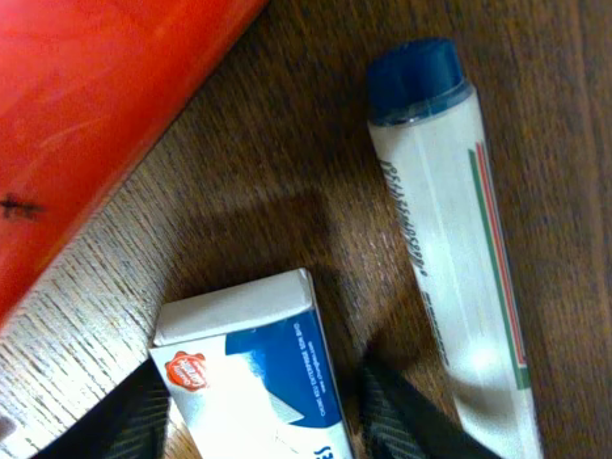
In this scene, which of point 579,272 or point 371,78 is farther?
point 579,272

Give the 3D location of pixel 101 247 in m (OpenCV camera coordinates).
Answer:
(-0.041, 0.004, 0.082)

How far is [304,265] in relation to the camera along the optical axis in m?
0.086

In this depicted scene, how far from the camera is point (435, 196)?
6.7 centimetres

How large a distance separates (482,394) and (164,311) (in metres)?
0.065

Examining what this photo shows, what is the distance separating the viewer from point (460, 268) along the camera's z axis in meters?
0.074

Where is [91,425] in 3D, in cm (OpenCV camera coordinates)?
(-3.3, 3.0, 6.2)

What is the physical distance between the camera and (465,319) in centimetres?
7.9

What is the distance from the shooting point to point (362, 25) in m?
0.069

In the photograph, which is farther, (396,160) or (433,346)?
(433,346)

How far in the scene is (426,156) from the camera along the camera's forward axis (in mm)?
64

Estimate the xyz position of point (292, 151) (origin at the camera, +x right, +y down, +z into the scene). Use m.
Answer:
(-0.002, -0.014, 0.077)

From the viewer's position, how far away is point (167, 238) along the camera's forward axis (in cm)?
8.2

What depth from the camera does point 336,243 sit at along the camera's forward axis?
0.086 meters

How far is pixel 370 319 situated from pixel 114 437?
0.180 feet

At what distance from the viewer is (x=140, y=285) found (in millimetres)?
86

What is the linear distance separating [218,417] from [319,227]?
0.137ft

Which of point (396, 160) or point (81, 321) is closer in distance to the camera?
point (396, 160)

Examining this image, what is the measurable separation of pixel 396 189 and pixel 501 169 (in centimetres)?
2.6

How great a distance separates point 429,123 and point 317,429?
60 mm

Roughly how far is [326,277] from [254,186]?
0.024 metres
